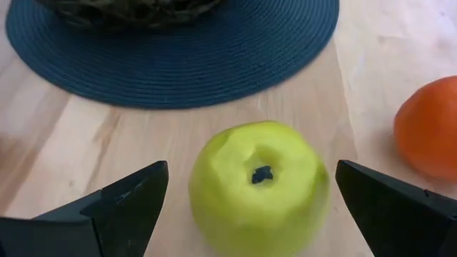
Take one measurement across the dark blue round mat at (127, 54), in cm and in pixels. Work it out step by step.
Actual span ≈ 28.5 cm
Edge pixels: (18, 54), (317, 54)
Span in pixels = 317 − 18 = 299 px
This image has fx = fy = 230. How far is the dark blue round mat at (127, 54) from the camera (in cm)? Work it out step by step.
Distance = focal length × actual span ÷ span in pixels = 230 × 28.5 ÷ 299 = 21.9 cm
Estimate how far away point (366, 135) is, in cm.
18.4
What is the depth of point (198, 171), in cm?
11.1
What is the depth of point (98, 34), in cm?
22.6
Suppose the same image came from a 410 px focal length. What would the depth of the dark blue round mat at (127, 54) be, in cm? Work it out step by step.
Distance = focal length × actual span ÷ span in pixels = 410 × 28.5 ÷ 299 = 39.1 cm
